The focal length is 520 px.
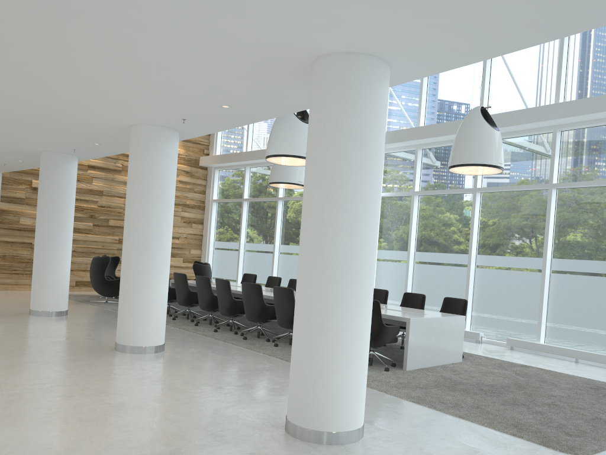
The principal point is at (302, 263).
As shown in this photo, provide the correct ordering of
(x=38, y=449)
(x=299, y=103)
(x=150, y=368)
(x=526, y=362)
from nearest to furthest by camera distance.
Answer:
(x=38, y=449) → (x=299, y=103) → (x=150, y=368) → (x=526, y=362)

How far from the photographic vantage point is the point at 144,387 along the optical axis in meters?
5.43

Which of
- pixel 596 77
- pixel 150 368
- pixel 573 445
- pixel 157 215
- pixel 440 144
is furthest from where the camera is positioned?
pixel 440 144

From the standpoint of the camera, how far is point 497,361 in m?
8.60

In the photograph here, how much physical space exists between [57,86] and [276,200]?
10326 mm

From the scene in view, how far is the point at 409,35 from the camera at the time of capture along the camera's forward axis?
12.3 ft

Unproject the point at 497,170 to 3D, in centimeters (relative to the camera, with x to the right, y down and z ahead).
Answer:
(313, -150, 845)

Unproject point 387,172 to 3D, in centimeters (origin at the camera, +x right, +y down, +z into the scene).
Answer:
(211, -228, 1303)

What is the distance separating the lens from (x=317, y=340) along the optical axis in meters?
4.18

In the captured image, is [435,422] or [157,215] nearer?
[435,422]

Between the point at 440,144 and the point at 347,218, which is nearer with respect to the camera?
the point at 347,218

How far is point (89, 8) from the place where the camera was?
370 centimetres

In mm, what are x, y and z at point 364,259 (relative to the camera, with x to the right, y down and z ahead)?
(497, -33, 4217)

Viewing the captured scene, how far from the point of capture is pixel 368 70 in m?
4.15

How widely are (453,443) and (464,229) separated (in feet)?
25.2

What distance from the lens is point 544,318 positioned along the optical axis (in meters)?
9.93

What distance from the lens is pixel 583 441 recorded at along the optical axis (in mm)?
4685

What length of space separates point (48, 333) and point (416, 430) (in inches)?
237

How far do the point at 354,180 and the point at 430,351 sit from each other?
4.24 m

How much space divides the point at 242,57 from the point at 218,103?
148 cm

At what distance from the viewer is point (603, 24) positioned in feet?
11.1

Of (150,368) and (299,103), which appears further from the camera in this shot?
(150,368)

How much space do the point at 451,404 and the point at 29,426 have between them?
4034 millimetres
